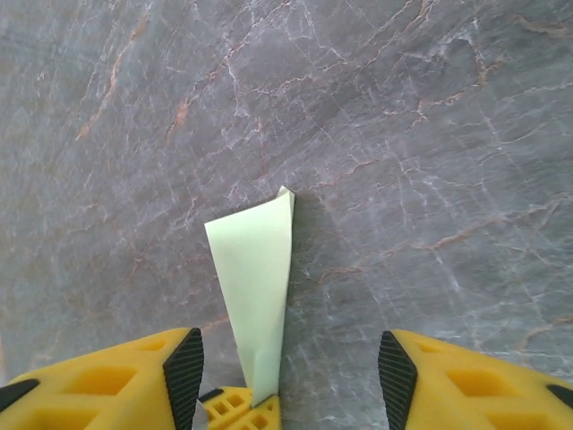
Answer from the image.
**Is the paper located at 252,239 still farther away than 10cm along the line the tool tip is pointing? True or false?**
true

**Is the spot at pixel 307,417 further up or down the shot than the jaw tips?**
down

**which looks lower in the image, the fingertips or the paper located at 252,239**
the fingertips

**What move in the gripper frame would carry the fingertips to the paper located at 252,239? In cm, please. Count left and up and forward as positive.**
(+2.8, -5.6, +15.0)

